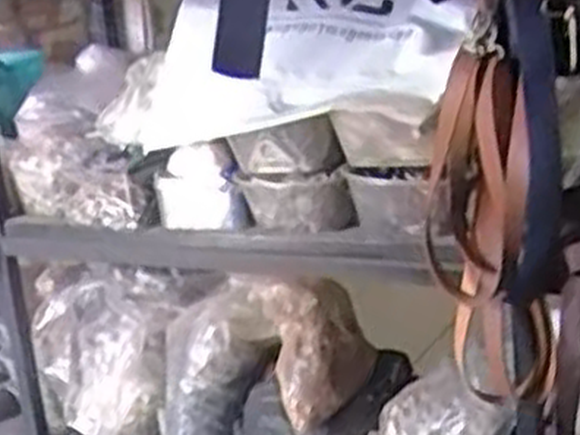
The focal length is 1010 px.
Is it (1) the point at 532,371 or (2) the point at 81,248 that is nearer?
(1) the point at 532,371

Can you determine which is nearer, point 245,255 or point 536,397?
point 536,397

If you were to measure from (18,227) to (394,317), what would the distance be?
1.348 ft

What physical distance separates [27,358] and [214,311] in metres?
0.25

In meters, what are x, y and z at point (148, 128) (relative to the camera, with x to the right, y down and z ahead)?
(-0.135, -0.085, 0.959)

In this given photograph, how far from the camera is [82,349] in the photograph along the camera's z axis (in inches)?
43.51

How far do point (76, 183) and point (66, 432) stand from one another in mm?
311

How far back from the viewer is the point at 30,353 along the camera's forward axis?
115.5cm

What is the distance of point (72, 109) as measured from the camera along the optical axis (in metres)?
1.05

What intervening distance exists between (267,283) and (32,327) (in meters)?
0.32

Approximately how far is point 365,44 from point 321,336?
293 millimetres

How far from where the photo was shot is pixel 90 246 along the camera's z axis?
41.08 inches

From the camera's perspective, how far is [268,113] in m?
0.88

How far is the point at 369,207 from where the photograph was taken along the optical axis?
865mm

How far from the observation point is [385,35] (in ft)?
2.99

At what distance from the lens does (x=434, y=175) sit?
833 mm

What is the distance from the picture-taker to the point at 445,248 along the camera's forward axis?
32.95 inches

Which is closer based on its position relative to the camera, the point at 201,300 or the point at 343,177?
the point at 343,177

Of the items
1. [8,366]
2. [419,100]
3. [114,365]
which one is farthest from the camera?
[8,366]

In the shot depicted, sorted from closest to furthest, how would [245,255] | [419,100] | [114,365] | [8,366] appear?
[419,100], [245,255], [114,365], [8,366]

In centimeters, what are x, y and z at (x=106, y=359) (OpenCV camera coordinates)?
(-19.3, 14.9, 106.0)

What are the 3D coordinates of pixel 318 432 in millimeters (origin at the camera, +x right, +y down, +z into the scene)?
(29, 216, 1014)

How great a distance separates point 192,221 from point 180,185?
0.04 metres
